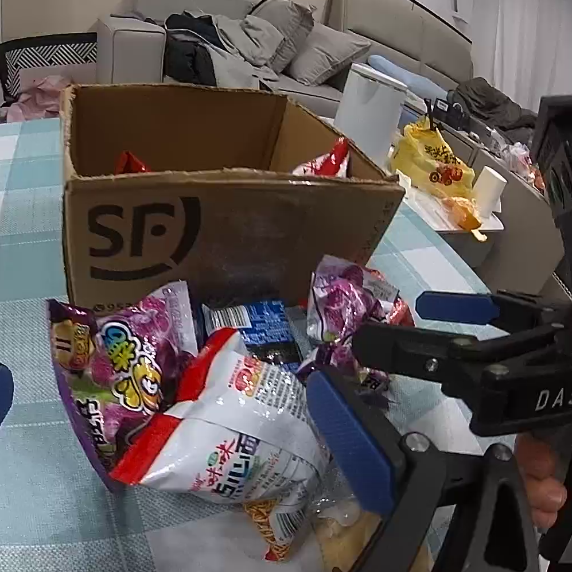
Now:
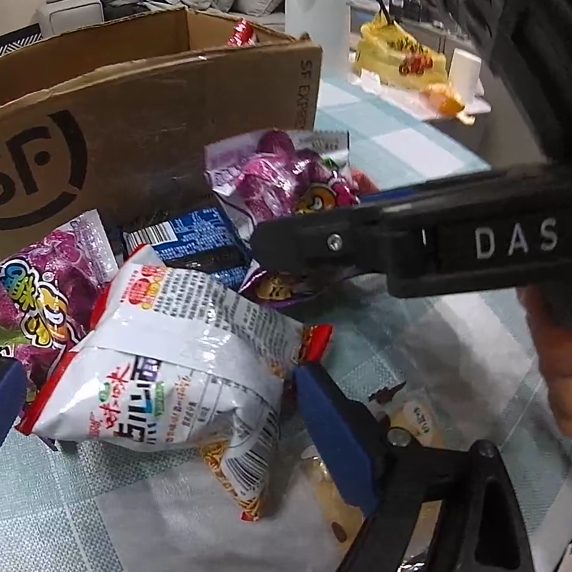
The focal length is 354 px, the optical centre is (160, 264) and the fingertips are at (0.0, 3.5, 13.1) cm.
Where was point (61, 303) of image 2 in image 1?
[156, 374]
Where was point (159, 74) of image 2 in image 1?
[281, 189]
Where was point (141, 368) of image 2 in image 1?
[244, 443]
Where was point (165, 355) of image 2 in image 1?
[263, 436]
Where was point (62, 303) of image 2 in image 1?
[156, 374]
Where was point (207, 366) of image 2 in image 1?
[291, 447]
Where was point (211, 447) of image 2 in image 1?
[257, 502]
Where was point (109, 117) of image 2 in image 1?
[227, 212]
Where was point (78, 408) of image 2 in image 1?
[187, 469]
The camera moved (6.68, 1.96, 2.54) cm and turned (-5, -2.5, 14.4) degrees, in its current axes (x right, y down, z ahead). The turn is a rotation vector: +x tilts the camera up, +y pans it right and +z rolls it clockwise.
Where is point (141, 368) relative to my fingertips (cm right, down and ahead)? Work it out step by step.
Match in image 1: (244, 443)
Lens distortion: too large to triangulate
Depth ~ 11.4 cm
Right of the camera ~ -0.6 cm
Down from the camera ~ 3.5 cm
From the fingertips = (right, down, depth) - fingertips = (-0.6, 3.5, 11.4) - (0.0, 3.5, 13.1) = (-0.6, 0.0, -1.7) cm
Would closing now pinch that exact spot? yes
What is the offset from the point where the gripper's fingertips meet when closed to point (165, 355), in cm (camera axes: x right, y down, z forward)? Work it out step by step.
Match in image 1: (263, 436)
Lens distortion: too large to triangulate
Depth ~ 11.7 cm
Right of the camera = (x - centre x) * depth / focal length = (165 - 160) * 11.7 / 354 = 0.2 cm
Down from the camera = (y - centre y) * depth / focal length = (355 - 264) * 11.7 / 354 = 3.0 cm
From the fingertips = (right, down, depth) - fingertips = (0.2, 3.0, 11.7) - (0.0, 3.5, 13.1) = (0.2, -0.5, -1.4) cm
Would closing now pinch that exact spot? yes
